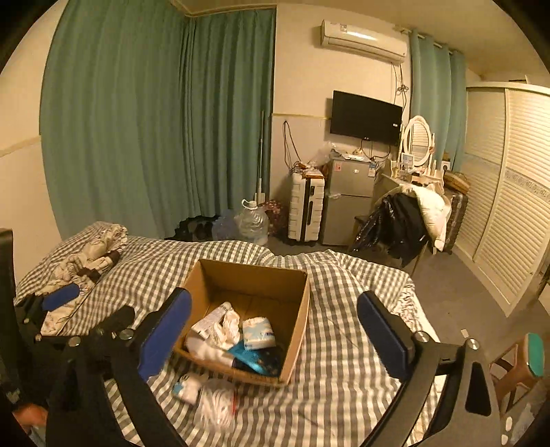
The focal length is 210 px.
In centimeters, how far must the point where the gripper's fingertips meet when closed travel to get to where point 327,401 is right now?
24.1

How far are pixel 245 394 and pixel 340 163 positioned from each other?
167.1 cm

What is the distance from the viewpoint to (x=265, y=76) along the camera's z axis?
5.448 feet

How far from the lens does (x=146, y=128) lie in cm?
127.9

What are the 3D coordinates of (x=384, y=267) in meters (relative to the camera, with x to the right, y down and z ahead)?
(0.314, 0.105, 0.546)

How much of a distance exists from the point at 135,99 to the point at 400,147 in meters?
2.332

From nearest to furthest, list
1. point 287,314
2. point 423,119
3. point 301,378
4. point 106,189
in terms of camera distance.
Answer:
point 301,378, point 287,314, point 106,189, point 423,119

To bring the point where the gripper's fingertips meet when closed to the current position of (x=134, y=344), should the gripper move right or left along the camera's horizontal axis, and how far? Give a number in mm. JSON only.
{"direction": "left", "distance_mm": 54}

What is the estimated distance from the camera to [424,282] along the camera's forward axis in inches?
56.94

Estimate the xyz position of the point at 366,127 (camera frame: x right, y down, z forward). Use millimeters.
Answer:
(872, -982, 1720)

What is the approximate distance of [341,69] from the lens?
1531mm

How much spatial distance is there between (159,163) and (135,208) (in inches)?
19.95

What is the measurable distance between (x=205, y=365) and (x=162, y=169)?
1.788 metres

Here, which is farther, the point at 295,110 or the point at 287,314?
the point at 295,110

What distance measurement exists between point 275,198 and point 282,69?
1346mm

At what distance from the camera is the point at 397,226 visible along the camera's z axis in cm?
101.4

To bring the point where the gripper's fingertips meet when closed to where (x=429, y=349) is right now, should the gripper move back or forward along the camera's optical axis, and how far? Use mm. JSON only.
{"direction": "back", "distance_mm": 74}

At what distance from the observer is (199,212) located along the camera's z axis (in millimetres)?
2302

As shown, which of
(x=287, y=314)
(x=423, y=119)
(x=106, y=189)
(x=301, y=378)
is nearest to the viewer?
(x=301, y=378)

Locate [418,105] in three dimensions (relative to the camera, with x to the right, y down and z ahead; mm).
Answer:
(1470, -1279, 1508)

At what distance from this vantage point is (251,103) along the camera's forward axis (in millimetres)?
1804

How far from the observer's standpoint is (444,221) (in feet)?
2.941

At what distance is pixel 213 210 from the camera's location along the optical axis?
2.306 m

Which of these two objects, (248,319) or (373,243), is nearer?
(248,319)

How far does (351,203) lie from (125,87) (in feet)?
6.522

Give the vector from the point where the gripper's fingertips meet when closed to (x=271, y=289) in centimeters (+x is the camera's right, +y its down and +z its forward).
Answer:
(-0.8, 7.6, 27.1)

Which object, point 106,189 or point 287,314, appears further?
point 106,189
